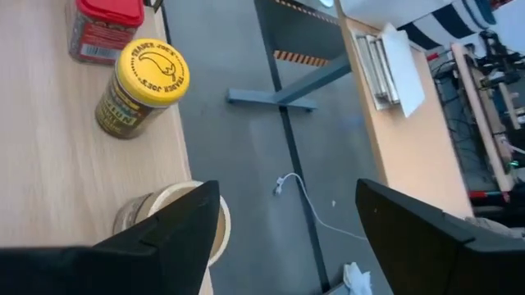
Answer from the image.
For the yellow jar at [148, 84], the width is 43 millimetres.
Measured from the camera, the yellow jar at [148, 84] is 180 millimetres away.
